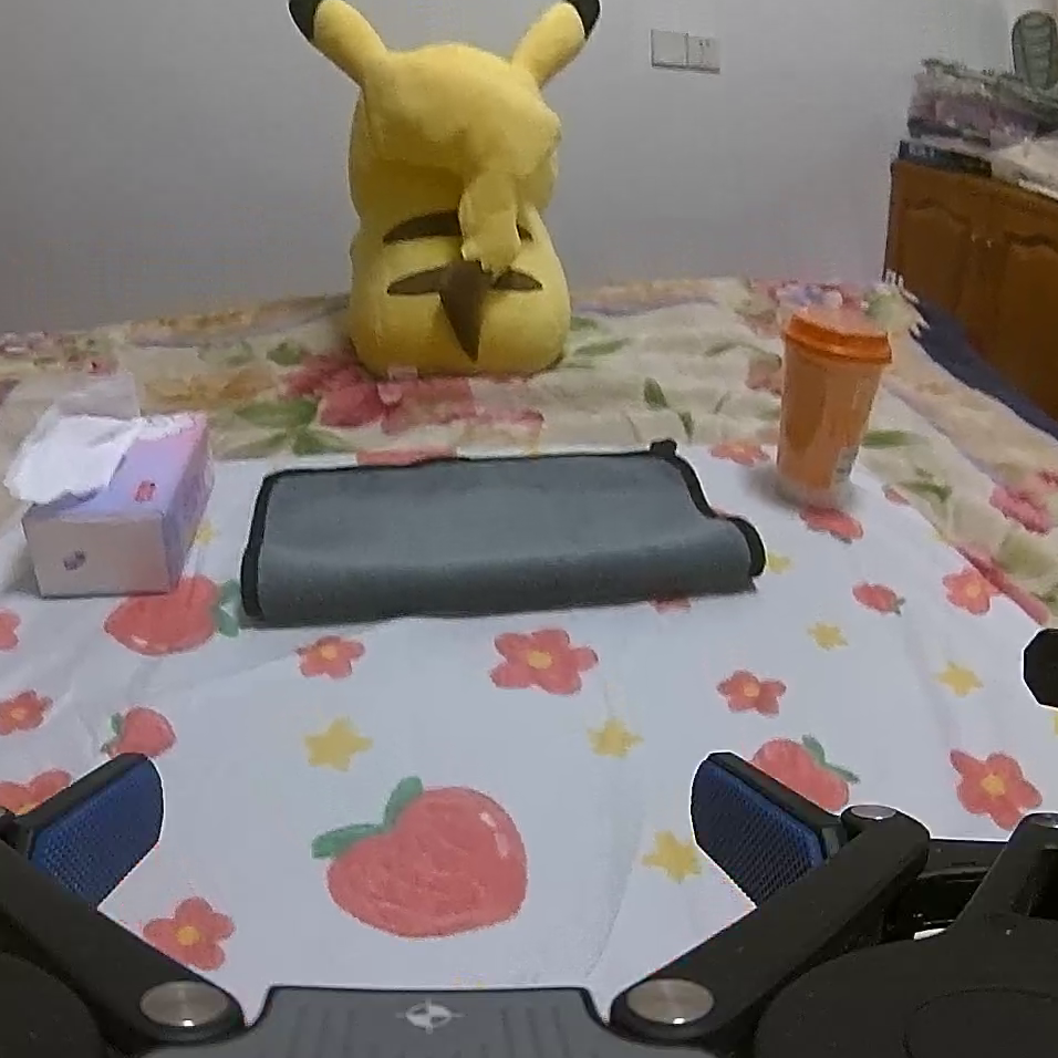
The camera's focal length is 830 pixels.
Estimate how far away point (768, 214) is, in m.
1.78
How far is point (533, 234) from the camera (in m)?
0.83
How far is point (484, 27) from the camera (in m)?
1.50
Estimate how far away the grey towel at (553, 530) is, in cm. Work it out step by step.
True size ≈ 30.3 cm
Opposite edges: (244, 552), (741, 517)
Size in pixels = sqrt((741 - 244)^2 + (552 - 517)^2) = 498 px
Distance from the camera = focal length * true size / size in pixels = 830 * 30.3 / 498 = 50.5 cm
